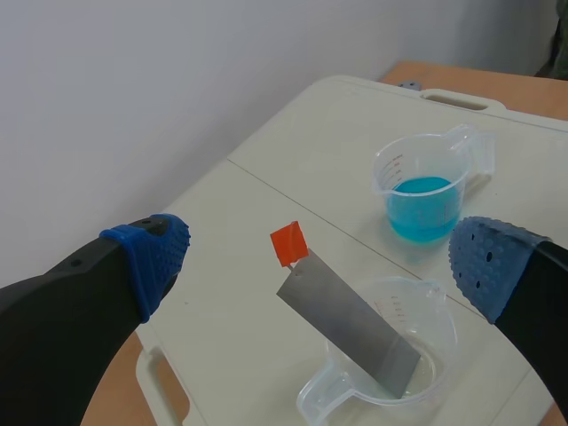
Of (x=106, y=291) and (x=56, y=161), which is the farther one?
(x=56, y=161)

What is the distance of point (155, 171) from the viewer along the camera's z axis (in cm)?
70.8

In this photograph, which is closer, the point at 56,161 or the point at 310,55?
the point at 56,161

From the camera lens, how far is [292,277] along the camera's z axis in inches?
10.03

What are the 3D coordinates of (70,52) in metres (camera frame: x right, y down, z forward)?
(-0.341, -0.263, 0.544)

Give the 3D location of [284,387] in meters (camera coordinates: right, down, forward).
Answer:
(-0.002, 0.163, 0.336)

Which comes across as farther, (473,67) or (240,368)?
(473,67)

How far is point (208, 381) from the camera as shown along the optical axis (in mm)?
366

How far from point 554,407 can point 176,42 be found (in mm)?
725

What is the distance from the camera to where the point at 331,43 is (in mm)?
849

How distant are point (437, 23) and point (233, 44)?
2.382ft

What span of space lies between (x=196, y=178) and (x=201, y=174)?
1.5 centimetres

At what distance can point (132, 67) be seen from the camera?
0.607 meters

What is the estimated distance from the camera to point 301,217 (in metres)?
0.469

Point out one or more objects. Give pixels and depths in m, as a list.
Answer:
- plate (347,323): 0.275 m

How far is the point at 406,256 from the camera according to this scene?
37.6 centimetres

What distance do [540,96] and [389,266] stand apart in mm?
668

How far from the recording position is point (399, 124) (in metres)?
0.522
